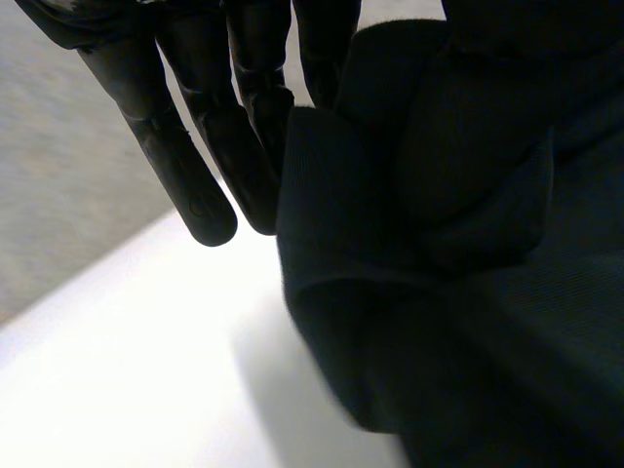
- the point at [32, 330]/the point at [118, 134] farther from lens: the point at [118, 134]
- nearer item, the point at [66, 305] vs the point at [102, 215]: the point at [66, 305]
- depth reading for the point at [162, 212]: 58 cm
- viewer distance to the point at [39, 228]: 52 cm
